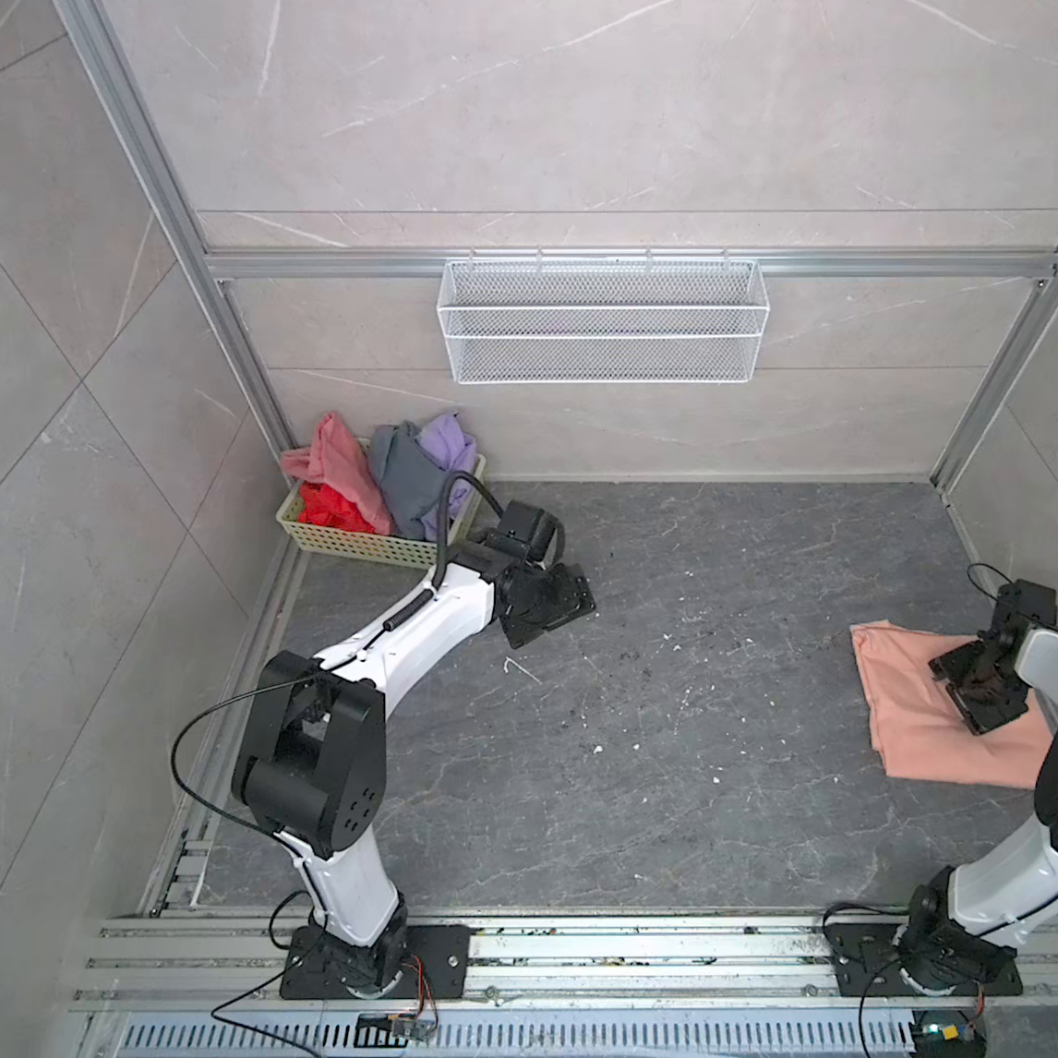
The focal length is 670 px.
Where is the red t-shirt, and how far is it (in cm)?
(318, 504), 101.1 cm
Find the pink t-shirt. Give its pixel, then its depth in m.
(332, 459), 1.067 m
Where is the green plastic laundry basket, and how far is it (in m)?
(379, 547), 1.065 m
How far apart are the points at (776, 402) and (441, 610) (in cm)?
75.9
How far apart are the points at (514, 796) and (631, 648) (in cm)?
27.0
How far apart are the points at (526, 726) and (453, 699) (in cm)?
11.4
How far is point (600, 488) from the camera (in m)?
1.220
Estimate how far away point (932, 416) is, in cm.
117.0
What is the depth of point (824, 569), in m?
1.107
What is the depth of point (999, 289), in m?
0.988
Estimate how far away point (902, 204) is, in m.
0.889
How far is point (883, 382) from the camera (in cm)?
110.7
